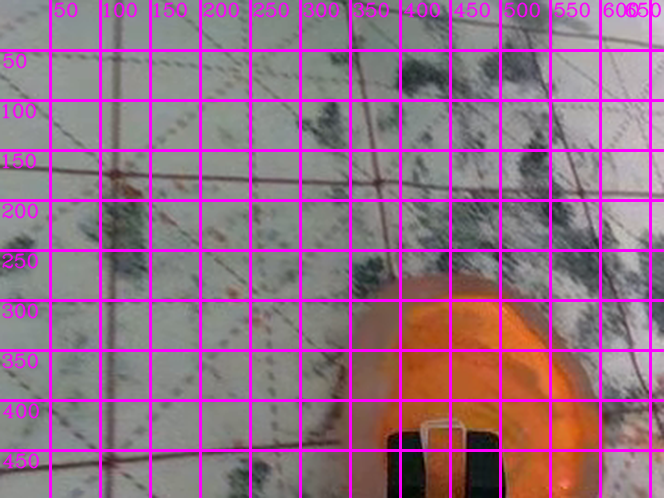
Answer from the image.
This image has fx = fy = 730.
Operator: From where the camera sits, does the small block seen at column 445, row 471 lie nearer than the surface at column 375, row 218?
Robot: yep
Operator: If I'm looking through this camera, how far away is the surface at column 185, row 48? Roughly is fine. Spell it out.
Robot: thirty centimetres
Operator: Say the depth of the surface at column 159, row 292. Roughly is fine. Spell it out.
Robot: twenty-five centimetres
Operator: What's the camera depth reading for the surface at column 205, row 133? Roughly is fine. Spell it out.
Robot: twenty-eight centimetres
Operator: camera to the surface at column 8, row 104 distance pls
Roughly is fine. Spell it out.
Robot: twenty-seven centimetres
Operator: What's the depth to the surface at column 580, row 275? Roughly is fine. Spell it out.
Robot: thirty centimetres
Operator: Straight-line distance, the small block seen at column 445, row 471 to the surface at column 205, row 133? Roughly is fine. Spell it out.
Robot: eighteen centimetres
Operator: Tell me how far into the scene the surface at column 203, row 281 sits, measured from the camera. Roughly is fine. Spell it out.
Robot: twenty-five centimetres
